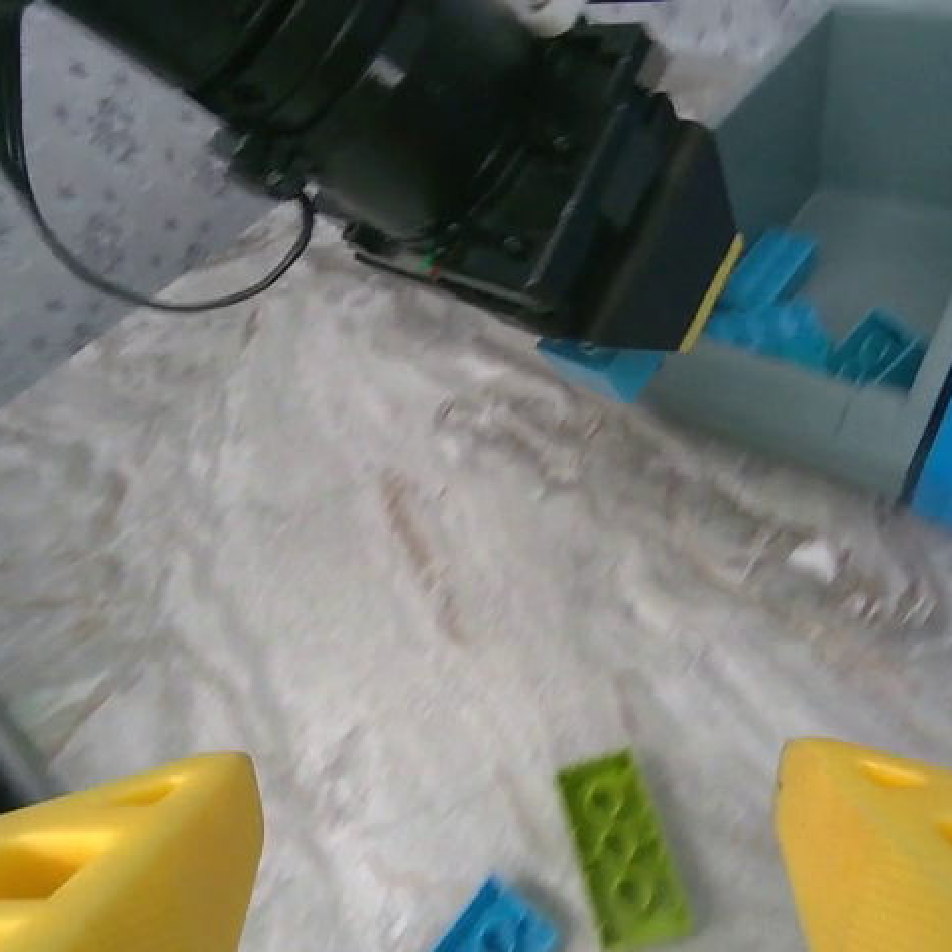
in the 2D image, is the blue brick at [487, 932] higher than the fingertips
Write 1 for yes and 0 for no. 0.
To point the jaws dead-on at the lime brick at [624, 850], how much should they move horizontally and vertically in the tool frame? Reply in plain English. About 41 millimetres to the right and 163 millimetres down.
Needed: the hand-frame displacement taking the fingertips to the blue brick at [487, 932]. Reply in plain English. The blue brick at [487, 932] is 8 millimetres to the left, 182 millimetres down and 108 millimetres forward.
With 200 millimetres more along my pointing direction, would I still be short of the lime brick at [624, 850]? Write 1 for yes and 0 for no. 0
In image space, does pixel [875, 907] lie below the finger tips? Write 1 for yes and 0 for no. 1.
